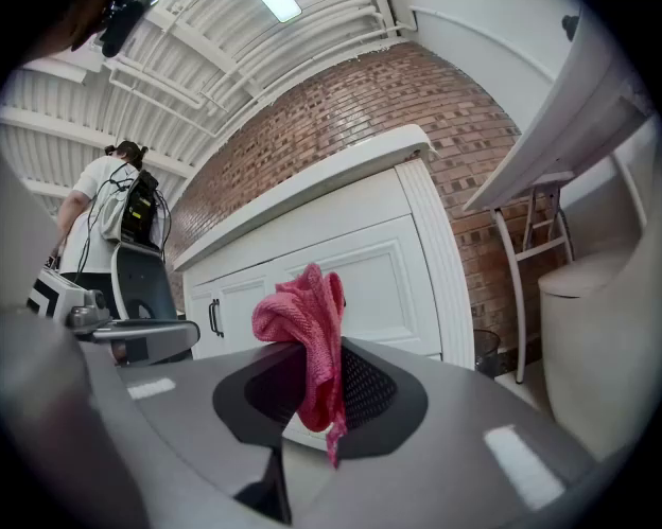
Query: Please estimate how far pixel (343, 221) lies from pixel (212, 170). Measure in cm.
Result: 229.1 centimetres
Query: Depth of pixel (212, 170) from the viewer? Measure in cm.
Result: 157.3 centimetres
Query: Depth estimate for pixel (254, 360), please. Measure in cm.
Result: 6.3 centimetres
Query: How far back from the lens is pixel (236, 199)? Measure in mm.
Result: 1235 millimetres
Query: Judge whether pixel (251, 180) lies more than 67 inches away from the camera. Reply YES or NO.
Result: NO
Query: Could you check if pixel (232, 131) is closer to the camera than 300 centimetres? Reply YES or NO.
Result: YES
